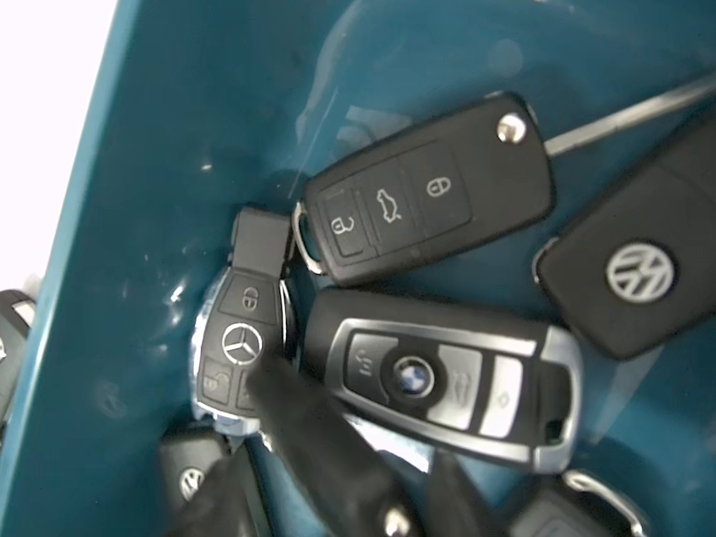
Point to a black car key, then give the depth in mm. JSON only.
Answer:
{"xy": [345, 472], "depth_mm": 85}

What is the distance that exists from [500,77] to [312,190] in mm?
59

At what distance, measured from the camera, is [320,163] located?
0.443 feet

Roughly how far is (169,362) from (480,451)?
0.329ft

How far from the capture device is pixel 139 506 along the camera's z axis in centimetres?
15.5

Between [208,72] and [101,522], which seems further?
[101,522]

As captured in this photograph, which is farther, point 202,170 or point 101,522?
point 101,522

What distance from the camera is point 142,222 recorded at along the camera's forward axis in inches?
4.01

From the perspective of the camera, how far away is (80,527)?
136 mm

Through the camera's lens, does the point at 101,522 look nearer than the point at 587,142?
No

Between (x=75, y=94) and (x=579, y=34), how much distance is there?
0.18 metres

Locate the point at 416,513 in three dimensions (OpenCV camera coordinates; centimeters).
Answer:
(1.1, 4.2, 8.3)

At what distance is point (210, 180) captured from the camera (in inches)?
4.57

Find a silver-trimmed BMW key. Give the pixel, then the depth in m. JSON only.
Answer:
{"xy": [443, 381], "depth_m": 0.116}

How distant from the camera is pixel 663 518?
0.12 meters

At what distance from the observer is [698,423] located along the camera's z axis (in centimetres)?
11.7

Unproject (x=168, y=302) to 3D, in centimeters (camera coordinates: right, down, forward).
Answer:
(-5.8, 0.9, 12.7)

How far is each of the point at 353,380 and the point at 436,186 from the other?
5.5 cm

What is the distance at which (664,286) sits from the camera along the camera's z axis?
9.9 centimetres
